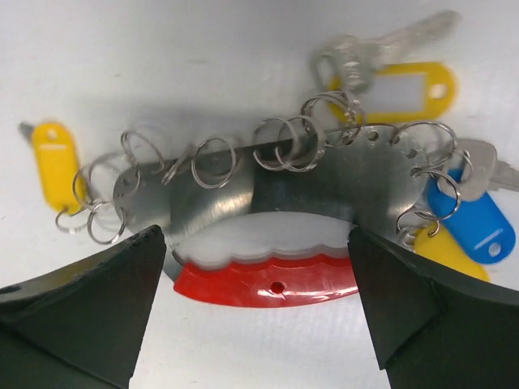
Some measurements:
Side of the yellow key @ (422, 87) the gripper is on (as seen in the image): left
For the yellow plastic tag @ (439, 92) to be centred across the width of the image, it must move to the left.
